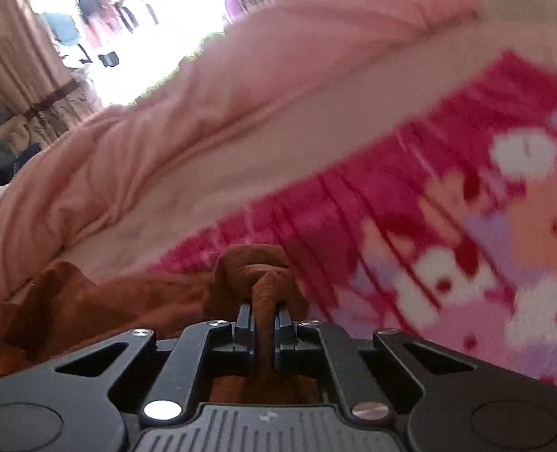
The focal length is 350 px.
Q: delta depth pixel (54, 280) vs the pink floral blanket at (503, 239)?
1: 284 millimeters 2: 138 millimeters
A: 2: 138 millimeters
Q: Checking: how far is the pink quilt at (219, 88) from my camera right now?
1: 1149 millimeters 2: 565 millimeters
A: 2: 565 millimeters
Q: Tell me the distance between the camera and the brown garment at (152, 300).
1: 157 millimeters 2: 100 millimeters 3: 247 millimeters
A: 3: 247 millimeters
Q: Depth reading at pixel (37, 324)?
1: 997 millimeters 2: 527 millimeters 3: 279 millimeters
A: 3: 279 millimeters
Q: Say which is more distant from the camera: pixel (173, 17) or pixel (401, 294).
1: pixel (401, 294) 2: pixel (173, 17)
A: 2: pixel (173, 17)
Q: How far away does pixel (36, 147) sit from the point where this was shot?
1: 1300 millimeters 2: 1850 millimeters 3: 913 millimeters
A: 2: 1850 millimeters
